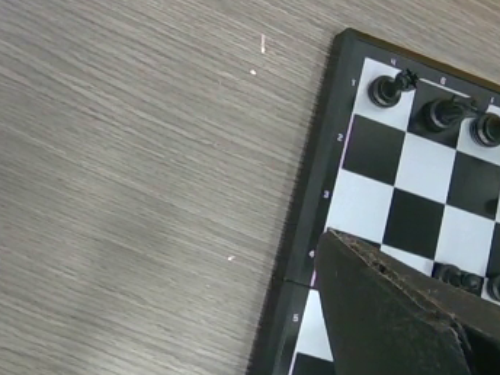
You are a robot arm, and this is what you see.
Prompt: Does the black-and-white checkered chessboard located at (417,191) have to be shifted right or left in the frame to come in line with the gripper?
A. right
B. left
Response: B.

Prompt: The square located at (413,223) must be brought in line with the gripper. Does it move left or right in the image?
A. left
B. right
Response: A.

